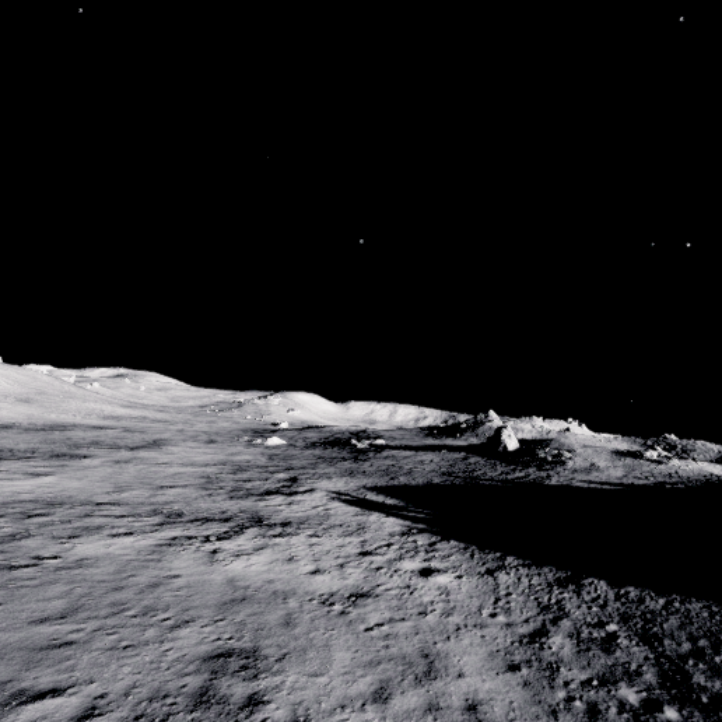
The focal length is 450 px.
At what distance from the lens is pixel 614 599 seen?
17.9 metres

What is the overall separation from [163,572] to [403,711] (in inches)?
384

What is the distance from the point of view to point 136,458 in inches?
1567

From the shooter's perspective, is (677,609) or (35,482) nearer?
(677,609)

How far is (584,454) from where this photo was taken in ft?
181

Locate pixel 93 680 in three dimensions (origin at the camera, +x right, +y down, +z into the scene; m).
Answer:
(-5.88, 7.06, 9.07)

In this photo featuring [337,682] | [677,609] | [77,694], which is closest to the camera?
[77,694]

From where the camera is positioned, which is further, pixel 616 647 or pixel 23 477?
pixel 23 477

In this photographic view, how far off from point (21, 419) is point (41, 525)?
169ft

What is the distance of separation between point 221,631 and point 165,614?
1857 mm

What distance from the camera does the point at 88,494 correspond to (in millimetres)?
24505

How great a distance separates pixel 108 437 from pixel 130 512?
36354 millimetres

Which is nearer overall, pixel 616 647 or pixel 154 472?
pixel 616 647

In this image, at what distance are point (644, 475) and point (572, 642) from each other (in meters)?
40.0

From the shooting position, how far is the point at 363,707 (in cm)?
974

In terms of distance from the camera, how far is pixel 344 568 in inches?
728

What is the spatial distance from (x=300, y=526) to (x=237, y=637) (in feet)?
41.1

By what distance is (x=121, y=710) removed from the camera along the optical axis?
8359 millimetres

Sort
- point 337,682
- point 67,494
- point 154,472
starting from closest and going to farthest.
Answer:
point 337,682
point 67,494
point 154,472

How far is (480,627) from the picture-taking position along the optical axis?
14.7 metres

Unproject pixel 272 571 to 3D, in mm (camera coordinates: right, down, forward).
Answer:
(-3540, 8386, 16994)

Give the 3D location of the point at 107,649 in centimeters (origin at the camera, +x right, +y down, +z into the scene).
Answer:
(-626, 717, 1024)

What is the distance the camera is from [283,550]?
1973 cm
